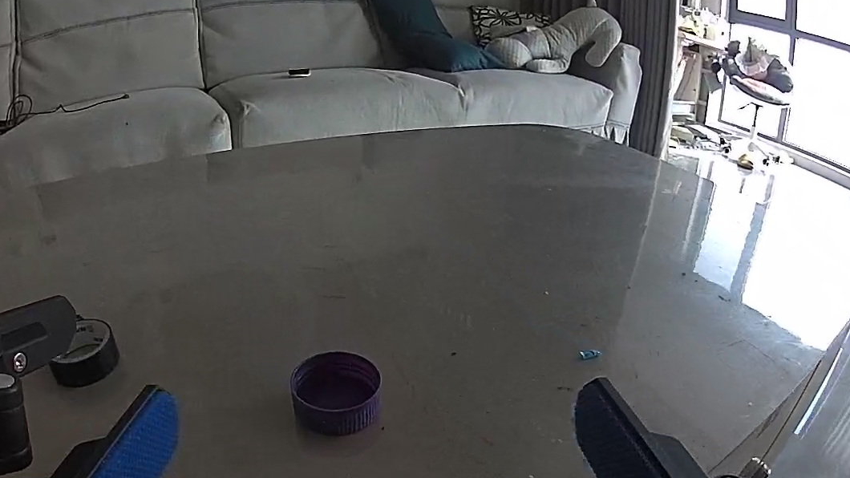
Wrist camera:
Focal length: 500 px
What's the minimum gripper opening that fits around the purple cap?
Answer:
4.6 cm
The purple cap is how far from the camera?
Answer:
25.1 cm
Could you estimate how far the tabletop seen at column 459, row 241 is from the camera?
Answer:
42.8 cm
